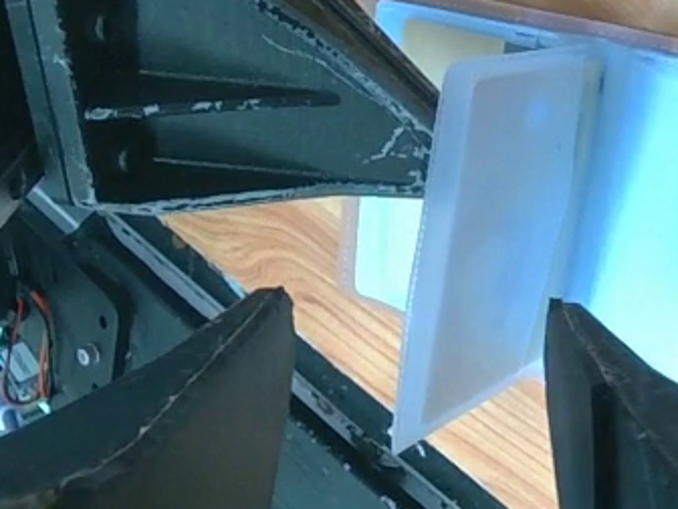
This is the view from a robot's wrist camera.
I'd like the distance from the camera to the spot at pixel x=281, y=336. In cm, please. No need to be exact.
About 14 cm.
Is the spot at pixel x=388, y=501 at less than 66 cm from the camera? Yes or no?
Yes.
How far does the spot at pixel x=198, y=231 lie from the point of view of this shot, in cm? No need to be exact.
About 35 cm.
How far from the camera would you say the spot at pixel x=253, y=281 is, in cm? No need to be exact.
About 34 cm.
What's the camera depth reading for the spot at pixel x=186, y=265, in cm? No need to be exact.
About 38 cm.
